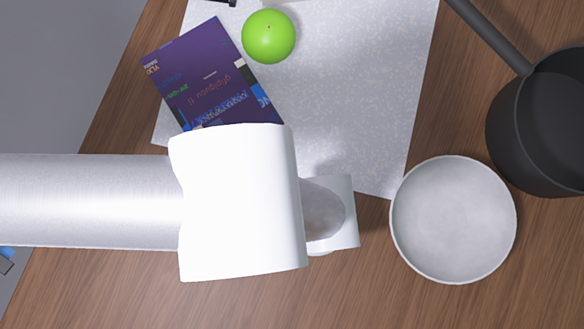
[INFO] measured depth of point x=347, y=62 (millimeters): 915
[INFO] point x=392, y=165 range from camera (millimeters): 898
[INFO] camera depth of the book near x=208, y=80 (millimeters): 892
